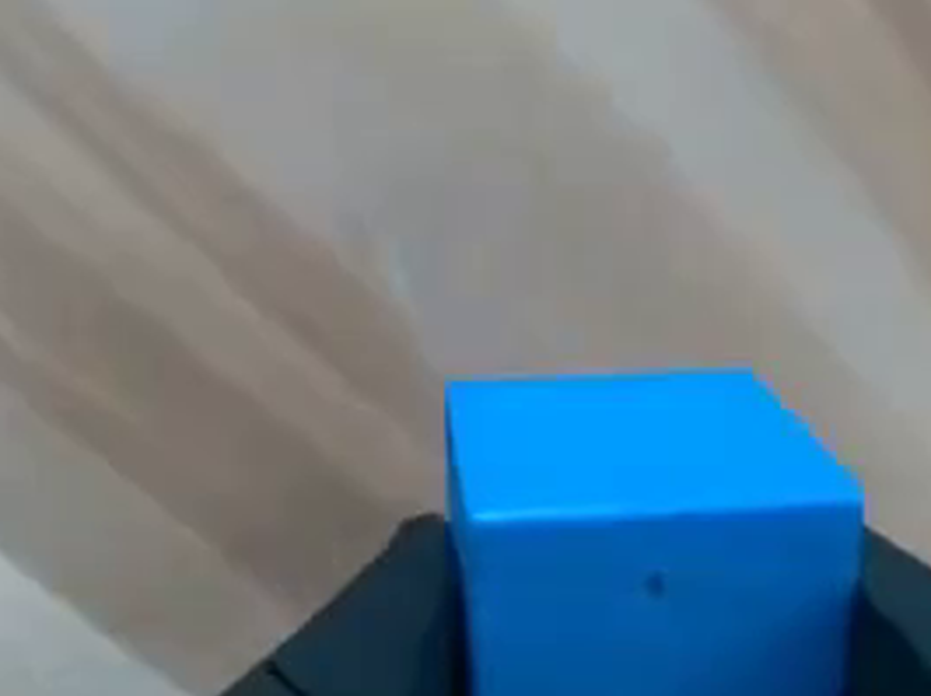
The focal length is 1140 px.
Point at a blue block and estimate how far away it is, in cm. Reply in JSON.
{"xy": [652, 501], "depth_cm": 8.3}
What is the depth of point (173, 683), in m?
0.148
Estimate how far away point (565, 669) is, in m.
0.086
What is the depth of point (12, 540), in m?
0.141
